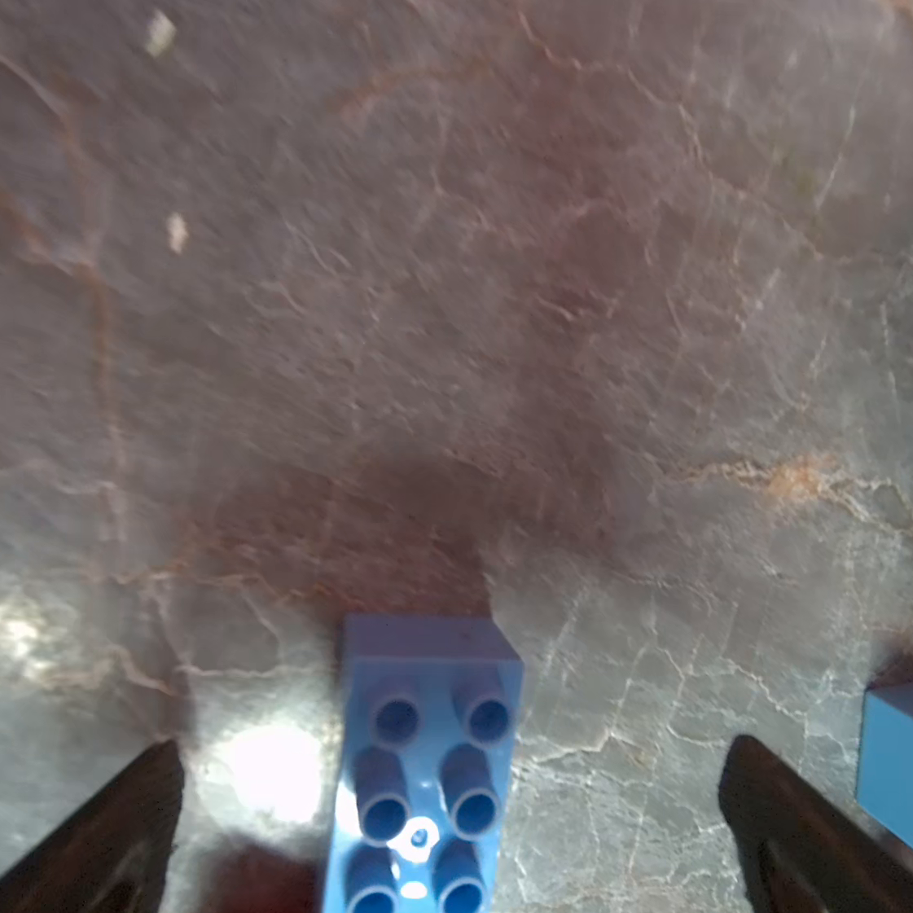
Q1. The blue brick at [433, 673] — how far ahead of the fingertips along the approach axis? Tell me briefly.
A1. The axial distance from the jaws to the blue brick at [433, 673] is 9 millimetres.

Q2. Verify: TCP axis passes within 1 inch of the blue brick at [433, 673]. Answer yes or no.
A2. Yes.

